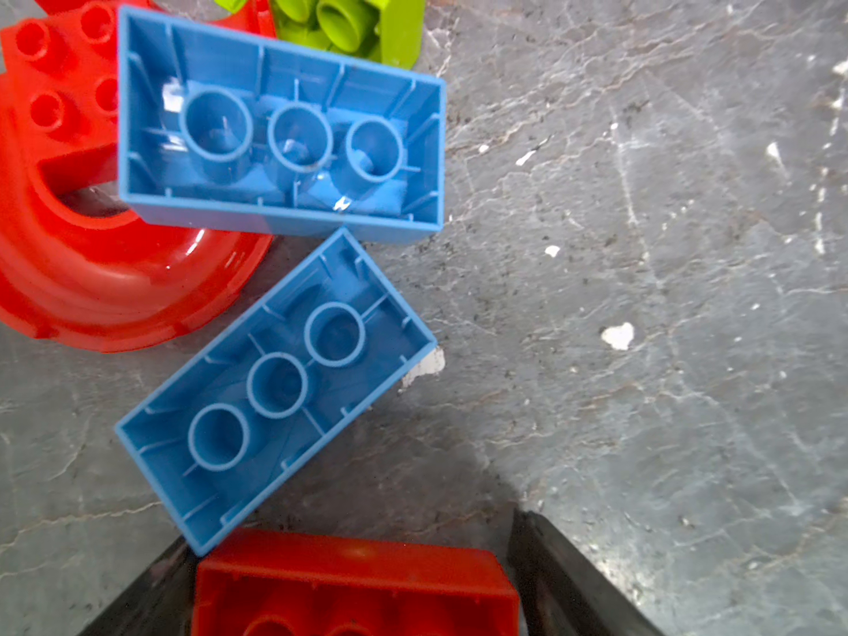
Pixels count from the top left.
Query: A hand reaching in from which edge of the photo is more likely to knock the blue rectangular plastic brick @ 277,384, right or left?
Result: Left.
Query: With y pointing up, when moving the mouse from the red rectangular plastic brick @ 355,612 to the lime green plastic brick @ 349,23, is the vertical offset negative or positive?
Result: Positive.
